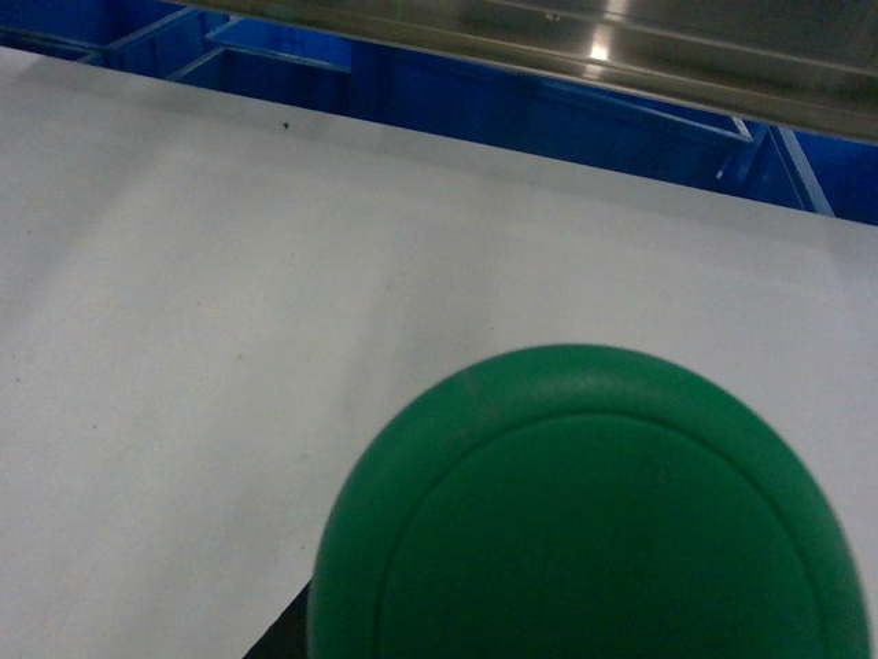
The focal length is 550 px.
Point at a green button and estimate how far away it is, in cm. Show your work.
Pixel: (590, 508)
Edge pixels: (336, 501), (827, 501)
Size in the image = 827 - 336 = 491 px
Actual size ≈ 6.1 cm
Depth = focal length × actual size / size in the image = 550 × 6.1 / 491 = 6.8 cm
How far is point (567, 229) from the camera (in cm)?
36.2
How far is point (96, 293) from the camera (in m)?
0.298
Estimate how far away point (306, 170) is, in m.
0.372
